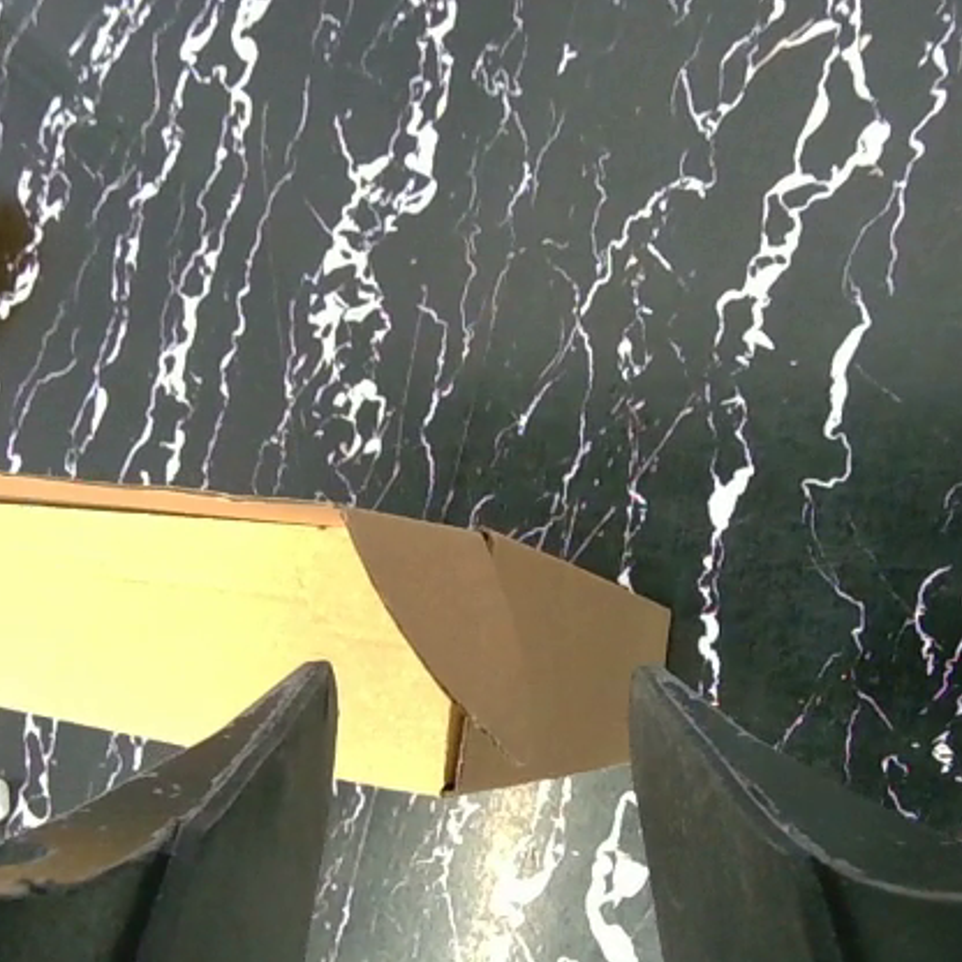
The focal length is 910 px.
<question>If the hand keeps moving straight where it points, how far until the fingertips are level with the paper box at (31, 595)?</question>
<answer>80 millimeters more.</answer>
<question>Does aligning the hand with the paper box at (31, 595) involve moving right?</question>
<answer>No.</answer>
